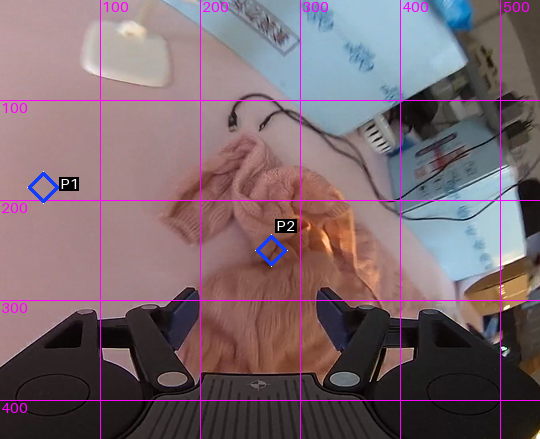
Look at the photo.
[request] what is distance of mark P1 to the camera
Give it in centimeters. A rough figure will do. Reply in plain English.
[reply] Approximately 16 cm.
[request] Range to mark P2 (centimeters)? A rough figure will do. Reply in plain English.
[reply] 26 cm, roughly.
